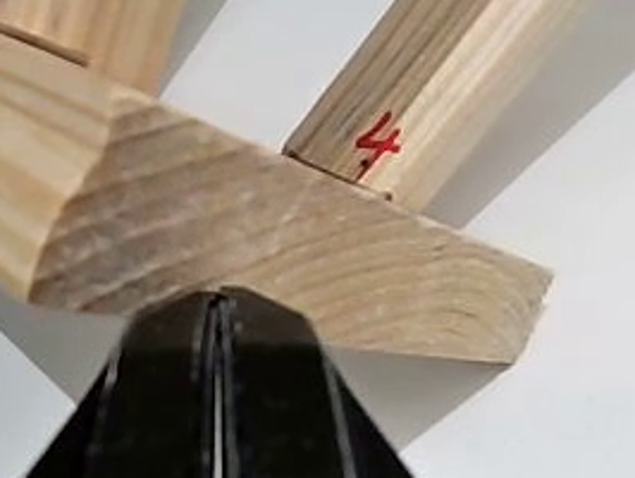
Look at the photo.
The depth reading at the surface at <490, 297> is 166 millimetres.
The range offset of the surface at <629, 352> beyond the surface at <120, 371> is 100 millimetres.
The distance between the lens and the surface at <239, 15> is 320 millimetres.
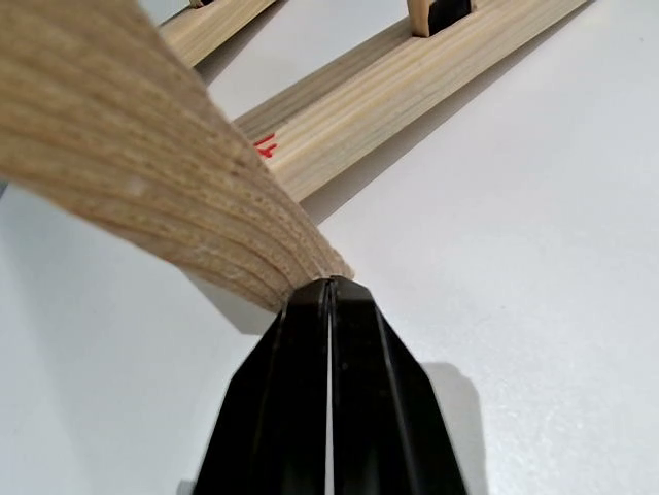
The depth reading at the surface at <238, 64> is 244 millimetres.
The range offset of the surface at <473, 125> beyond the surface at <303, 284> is 45 millimetres.
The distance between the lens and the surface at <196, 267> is 73 millimetres.
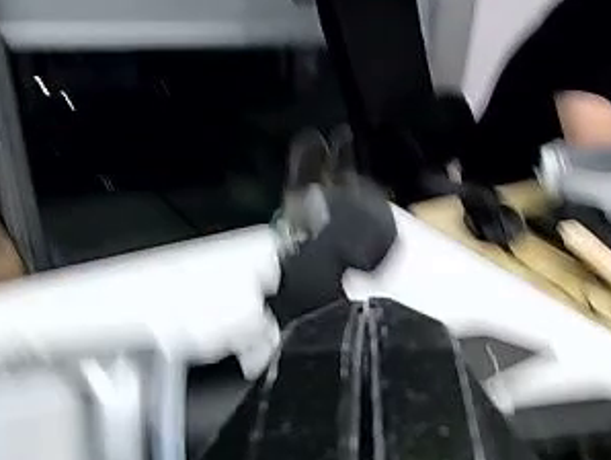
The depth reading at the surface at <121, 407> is 205 millimetres.
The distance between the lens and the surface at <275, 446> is 62 millimetres.
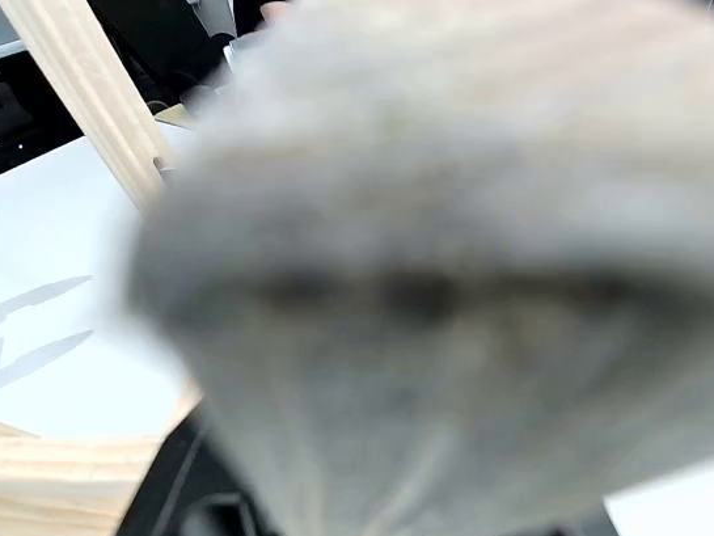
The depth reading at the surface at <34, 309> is 335 millimetres.
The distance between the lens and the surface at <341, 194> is 66 millimetres.
